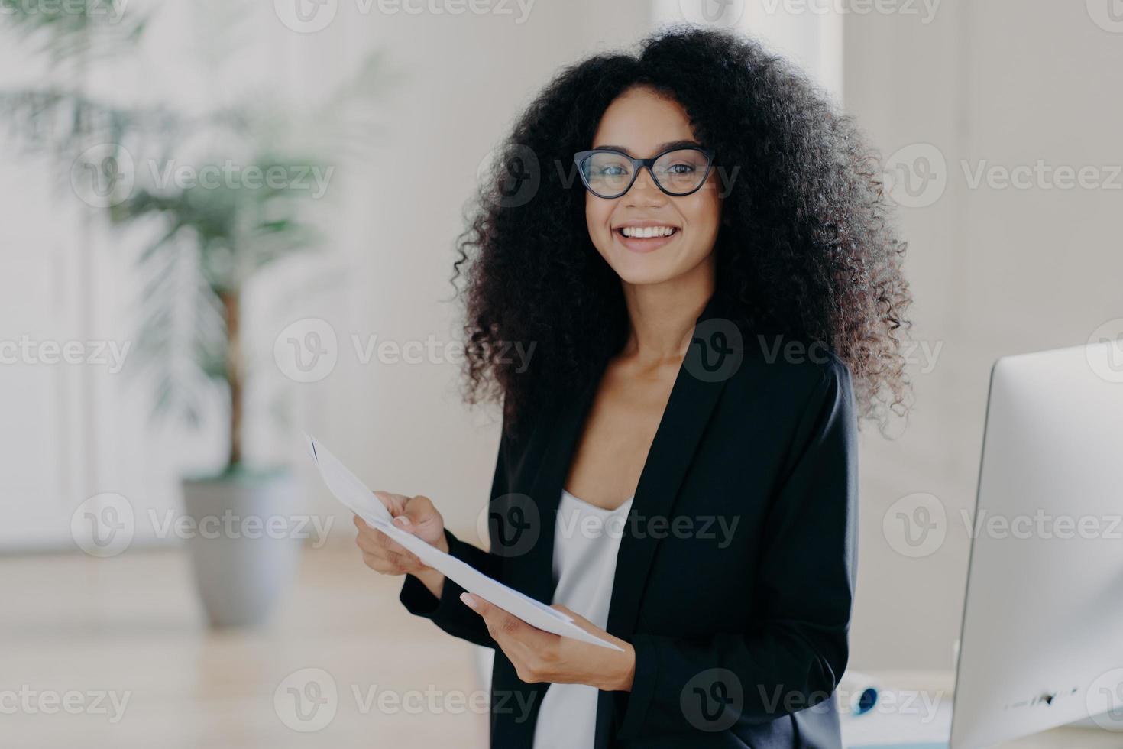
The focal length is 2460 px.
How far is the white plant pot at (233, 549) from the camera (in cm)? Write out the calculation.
Edges: (239, 471), (239, 629)
Actual size ≈ 31.5 cm
Size in the image = 629 - 471 = 158 px
Depth = focal length × actual size / size in the image = 2460 × 31.5 / 158 = 490.4 cm
